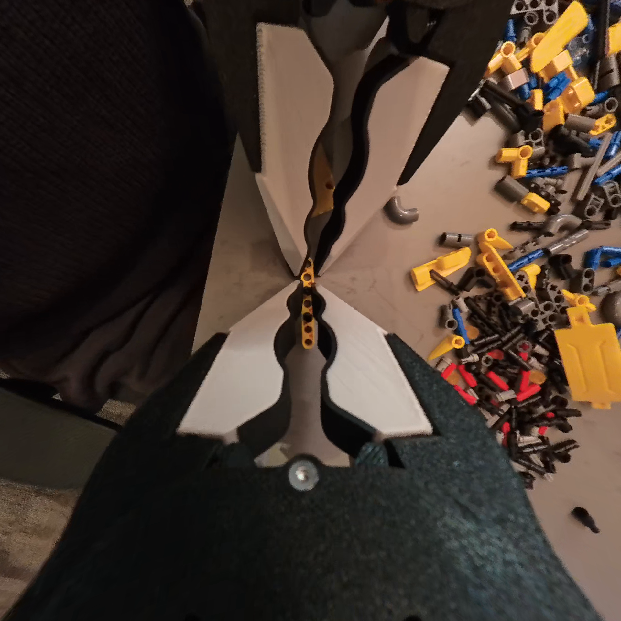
Operator: For this image, determine the depth of pixel <499, 109>.
Robot: 151mm.
Operator: Need depth of pixel <132, 4> from the camera.
Robot: 150mm.
Operator: Which is closer to where the photo was taken from, pixel <1, 456> or pixel <412, 17>?
Robot: Pixel <412, 17>.
Operator: Which is the more faraway one, pixel <23, 22> or pixel <180, 86>?
Robot: Pixel <180, 86>.
Operator: Can you tell how far pixel <232, 259> is from the camera?
Robot: 164mm.
Operator: In the actual world, pixel <1, 456> is how far from pixel <499, 109>?
Robot: 510mm.
Operator: Roughly how far is pixel <23, 22> from pixel <132, 4> in the actual scene?
Robot: 60mm.
